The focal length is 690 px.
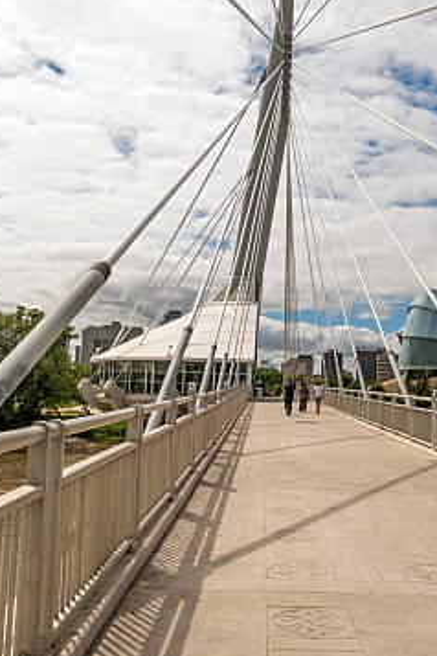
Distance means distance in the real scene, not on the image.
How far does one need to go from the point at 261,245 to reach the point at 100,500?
42624 millimetres

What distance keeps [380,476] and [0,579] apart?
29.6 ft

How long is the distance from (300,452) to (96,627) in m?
11.4

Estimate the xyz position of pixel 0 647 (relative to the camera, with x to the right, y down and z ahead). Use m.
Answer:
(-0.91, 1.34, 3.02)

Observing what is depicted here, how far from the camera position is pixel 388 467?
40.5ft

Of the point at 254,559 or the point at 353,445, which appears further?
the point at 353,445

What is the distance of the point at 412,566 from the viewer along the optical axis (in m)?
5.69

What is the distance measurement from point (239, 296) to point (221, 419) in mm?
23712

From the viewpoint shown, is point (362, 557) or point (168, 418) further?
point (168, 418)

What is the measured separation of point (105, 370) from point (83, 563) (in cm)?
5294

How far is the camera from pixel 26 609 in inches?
130

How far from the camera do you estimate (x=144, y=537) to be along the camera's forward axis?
242 inches

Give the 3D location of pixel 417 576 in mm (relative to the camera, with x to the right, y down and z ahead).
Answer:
(1561, 1940, 5414)

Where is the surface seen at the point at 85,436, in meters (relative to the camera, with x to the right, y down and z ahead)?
(-8.25, 6.75, 44.12)

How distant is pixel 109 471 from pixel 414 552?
299 centimetres

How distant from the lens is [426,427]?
1533cm

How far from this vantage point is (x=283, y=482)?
10.6 metres

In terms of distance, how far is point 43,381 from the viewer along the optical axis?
41007mm

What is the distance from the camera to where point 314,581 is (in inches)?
209

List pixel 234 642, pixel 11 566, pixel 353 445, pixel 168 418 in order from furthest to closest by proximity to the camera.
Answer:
1. pixel 353 445
2. pixel 168 418
3. pixel 234 642
4. pixel 11 566

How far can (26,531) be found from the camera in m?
3.30

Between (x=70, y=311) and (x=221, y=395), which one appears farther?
(x=221, y=395)

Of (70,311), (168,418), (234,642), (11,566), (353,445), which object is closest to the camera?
(11,566)
